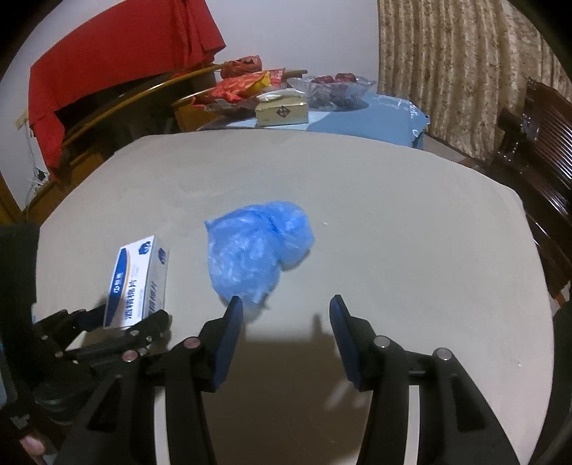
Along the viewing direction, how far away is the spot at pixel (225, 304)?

179 mm

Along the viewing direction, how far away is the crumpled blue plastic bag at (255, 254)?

155 mm

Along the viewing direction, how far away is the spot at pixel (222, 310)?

176 mm

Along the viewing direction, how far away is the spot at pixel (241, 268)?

151 mm

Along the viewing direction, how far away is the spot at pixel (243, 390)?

130 mm

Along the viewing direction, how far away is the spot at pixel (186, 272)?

208 mm

